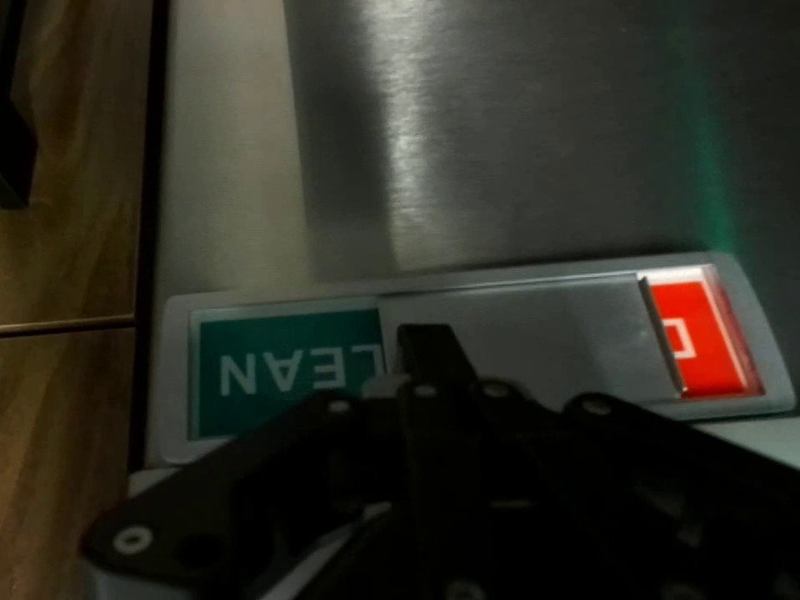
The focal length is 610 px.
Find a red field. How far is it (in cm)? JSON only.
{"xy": [716, 333], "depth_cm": 17.9}
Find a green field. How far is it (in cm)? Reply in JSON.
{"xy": [274, 392], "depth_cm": 17.8}
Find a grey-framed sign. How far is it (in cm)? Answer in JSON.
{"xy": [482, 317], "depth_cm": 18.5}
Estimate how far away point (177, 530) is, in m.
0.09
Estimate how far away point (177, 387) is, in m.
0.18
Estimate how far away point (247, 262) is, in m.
0.20
